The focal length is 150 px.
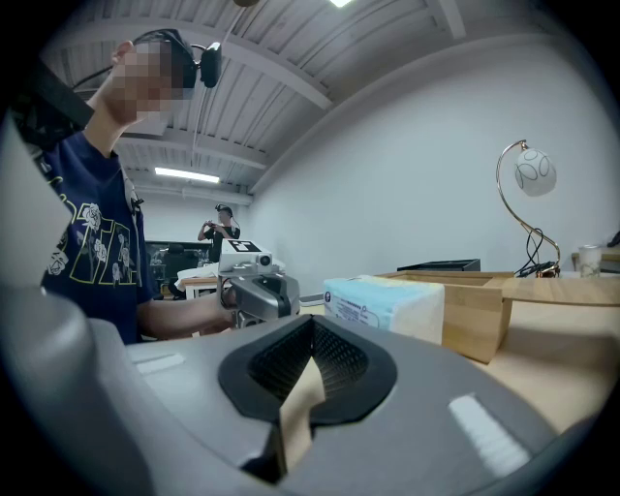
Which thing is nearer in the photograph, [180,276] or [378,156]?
[180,276]

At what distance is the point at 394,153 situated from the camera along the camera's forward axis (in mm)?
1079

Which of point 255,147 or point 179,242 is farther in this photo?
point 179,242

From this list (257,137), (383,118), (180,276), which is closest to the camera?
(180,276)

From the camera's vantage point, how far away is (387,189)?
1.163m

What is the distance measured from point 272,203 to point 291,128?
138.7 centimetres

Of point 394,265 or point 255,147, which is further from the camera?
point 255,147

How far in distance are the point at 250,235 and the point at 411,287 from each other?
3811mm

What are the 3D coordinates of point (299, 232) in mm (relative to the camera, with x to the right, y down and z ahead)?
(-181, -190, 2062)

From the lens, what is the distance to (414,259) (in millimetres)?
1022

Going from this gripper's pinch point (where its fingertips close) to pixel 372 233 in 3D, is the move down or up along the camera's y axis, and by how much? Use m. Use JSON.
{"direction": "up", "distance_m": 0.167}

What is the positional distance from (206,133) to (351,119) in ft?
7.877

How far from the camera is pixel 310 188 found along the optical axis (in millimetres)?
1894

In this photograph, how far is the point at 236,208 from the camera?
149.17 inches

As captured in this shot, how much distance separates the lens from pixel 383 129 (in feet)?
3.681

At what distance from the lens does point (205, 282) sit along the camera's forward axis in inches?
34.66

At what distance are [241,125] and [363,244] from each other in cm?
265.2

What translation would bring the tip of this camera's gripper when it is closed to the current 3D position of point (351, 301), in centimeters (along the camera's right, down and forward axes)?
(4.5, 0.2, 3.2)

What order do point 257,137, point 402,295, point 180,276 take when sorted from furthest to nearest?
point 257,137 → point 180,276 → point 402,295

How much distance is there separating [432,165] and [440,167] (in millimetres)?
64

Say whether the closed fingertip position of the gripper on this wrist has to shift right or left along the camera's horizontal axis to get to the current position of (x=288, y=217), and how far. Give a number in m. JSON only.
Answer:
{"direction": "left", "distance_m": 0.379}

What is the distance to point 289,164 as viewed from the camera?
2.269 m

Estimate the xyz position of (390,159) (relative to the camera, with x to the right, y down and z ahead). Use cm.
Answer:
(70.6, -78.5, 111.2)

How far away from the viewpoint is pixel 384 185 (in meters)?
1.186

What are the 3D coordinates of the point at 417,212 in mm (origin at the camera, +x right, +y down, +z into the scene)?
(826, -267, 997)

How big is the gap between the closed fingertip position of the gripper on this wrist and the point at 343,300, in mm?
62

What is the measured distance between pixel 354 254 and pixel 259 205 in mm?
2564
